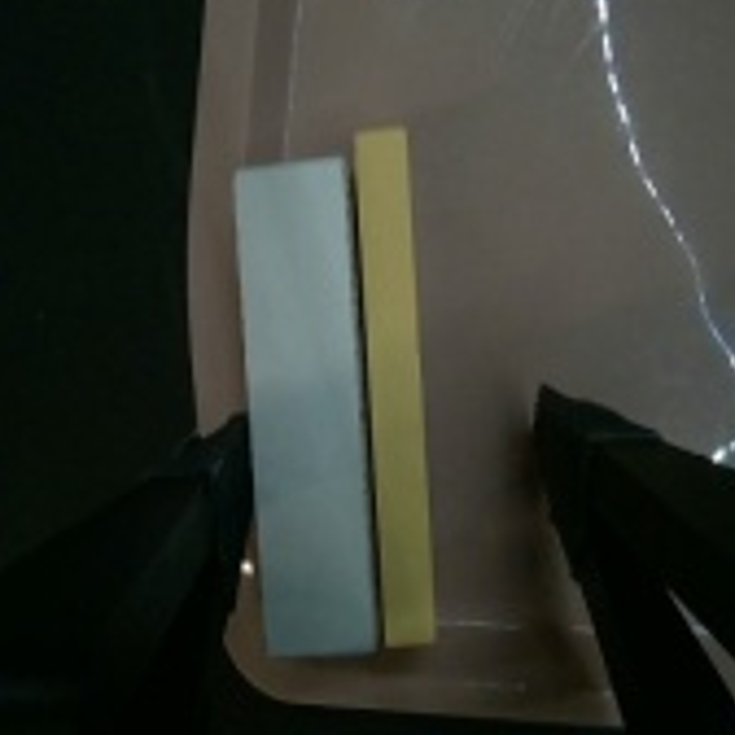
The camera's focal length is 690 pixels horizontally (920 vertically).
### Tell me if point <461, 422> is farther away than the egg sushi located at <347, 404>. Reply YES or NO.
YES

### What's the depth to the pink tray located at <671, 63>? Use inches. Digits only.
6.5

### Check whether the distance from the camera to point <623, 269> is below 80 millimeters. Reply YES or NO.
NO

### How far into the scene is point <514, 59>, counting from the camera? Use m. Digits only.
0.167

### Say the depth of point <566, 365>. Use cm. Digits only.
16.5

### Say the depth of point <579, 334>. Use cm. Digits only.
16.5

